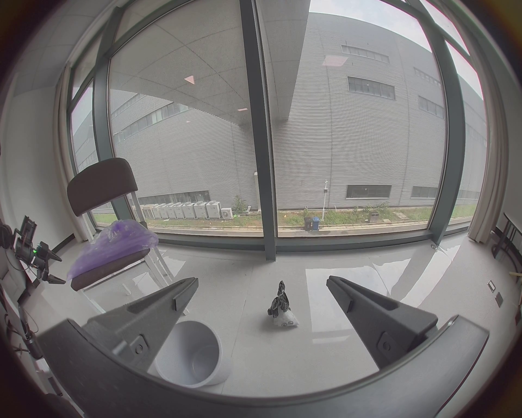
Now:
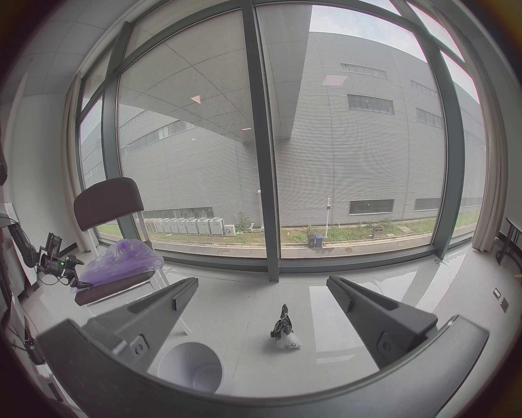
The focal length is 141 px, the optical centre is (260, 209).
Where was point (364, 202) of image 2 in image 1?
[361, 187]
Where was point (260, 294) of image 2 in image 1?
[258, 276]
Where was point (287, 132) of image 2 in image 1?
[284, 113]
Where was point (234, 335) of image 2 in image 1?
[232, 317]
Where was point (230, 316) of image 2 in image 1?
[228, 298]
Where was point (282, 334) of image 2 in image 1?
[279, 311]
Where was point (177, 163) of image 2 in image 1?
[172, 146]
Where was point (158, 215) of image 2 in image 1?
[155, 200]
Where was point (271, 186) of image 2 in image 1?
[268, 169]
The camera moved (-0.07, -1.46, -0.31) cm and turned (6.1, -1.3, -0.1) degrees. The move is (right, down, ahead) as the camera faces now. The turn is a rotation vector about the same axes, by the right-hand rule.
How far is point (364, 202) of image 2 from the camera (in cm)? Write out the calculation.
Match in image 1: (361, 187)
Lens distortion: too large to triangulate
Estimated depth ~ 73.9 cm
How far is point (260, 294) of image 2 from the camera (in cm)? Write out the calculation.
Match in image 1: (258, 276)
Lens distortion: too large to triangulate
Estimated depth ~ 77.5 cm
